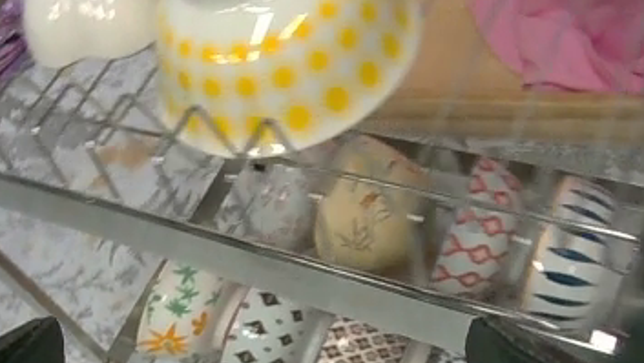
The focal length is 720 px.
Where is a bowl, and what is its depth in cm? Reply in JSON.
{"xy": [287, 28], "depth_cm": 26.0}
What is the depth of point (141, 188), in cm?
78.0
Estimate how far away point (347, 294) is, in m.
0.225
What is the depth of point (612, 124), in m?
0.605
